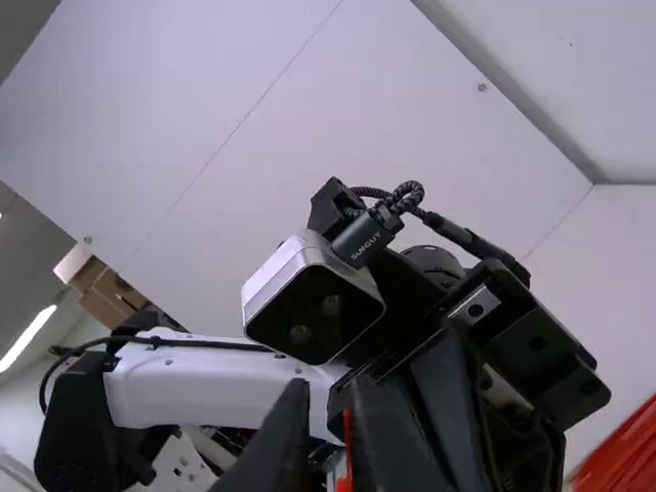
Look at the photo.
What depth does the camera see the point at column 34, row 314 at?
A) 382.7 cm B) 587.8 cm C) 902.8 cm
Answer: A)
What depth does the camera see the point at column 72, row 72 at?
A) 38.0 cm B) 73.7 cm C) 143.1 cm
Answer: B)
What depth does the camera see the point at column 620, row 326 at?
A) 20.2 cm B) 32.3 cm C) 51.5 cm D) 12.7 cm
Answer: C)
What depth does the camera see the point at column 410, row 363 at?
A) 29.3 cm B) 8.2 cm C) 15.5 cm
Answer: C)
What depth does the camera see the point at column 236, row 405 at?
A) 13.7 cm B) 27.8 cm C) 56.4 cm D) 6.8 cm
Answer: B)
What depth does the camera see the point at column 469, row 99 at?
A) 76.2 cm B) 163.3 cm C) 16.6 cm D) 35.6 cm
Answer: A)
